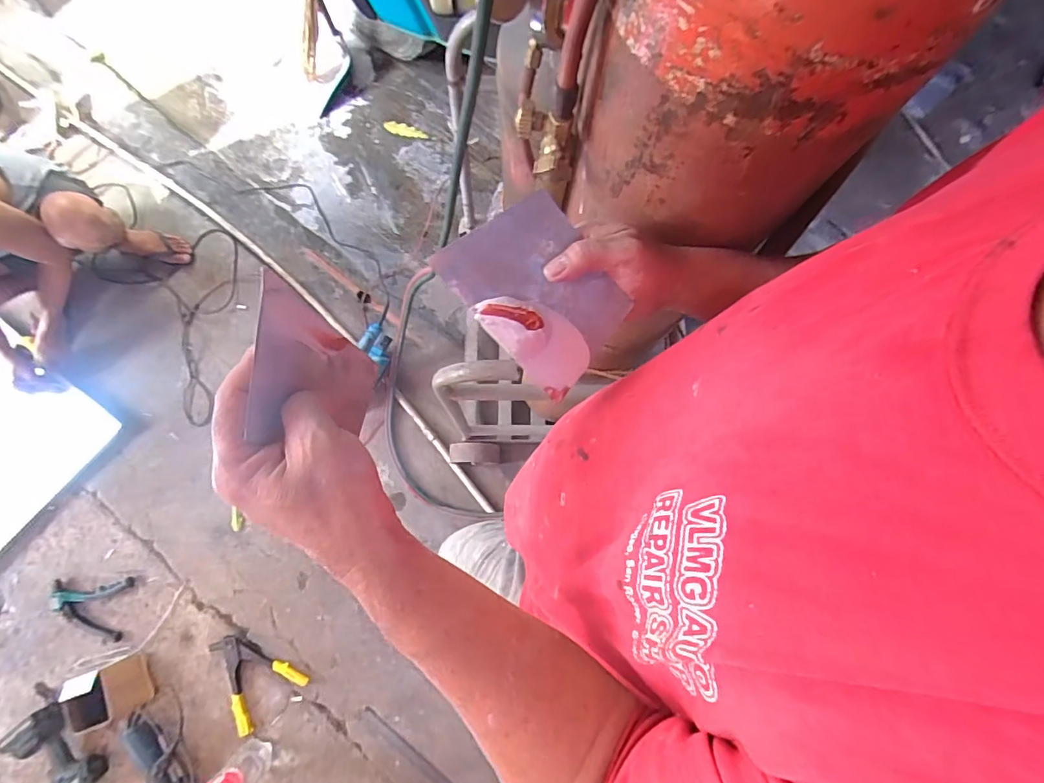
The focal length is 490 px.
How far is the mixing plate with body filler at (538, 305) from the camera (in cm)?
36.5
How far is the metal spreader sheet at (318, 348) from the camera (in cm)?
34.2
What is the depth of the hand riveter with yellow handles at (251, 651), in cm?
130.8
